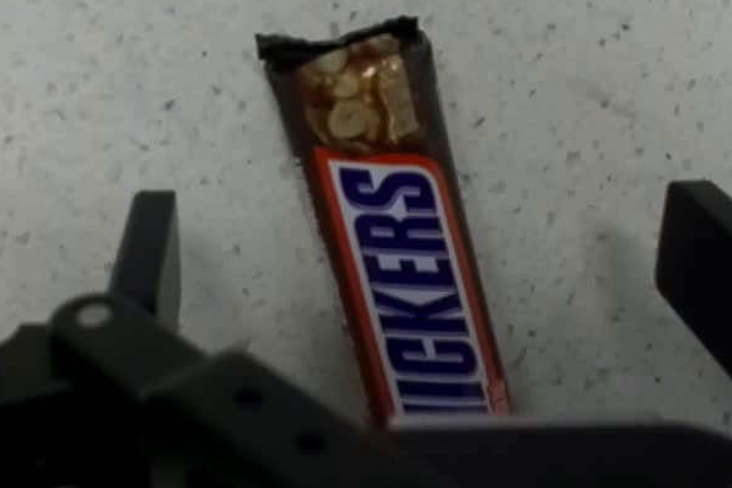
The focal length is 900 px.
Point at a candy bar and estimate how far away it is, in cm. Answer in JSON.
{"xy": [396, 230], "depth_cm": 18.2}
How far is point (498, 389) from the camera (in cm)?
19.0
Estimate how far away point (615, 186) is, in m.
0.201
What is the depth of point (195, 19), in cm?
19.7
